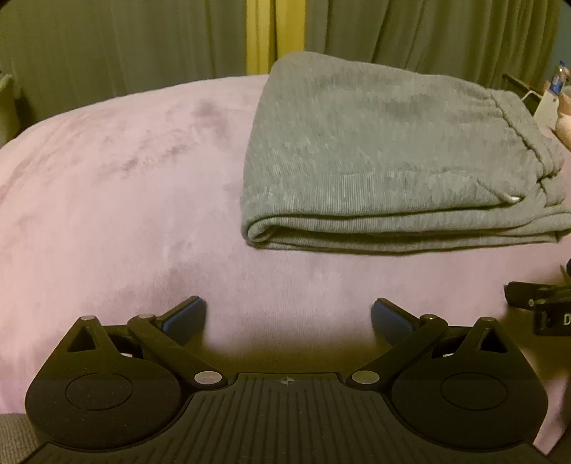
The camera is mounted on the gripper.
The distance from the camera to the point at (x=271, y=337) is 151 mm.
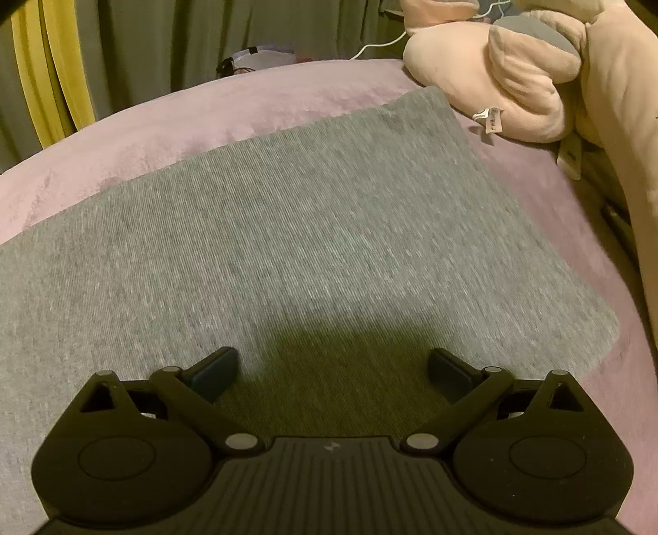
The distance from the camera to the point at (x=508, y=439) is 51 mm.
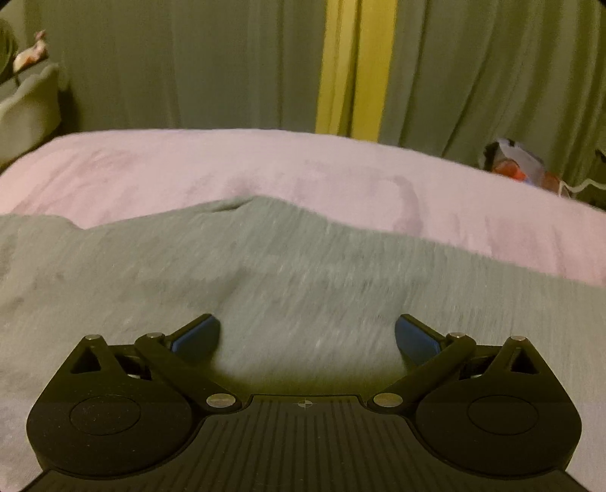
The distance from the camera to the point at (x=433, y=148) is 1046 mm.
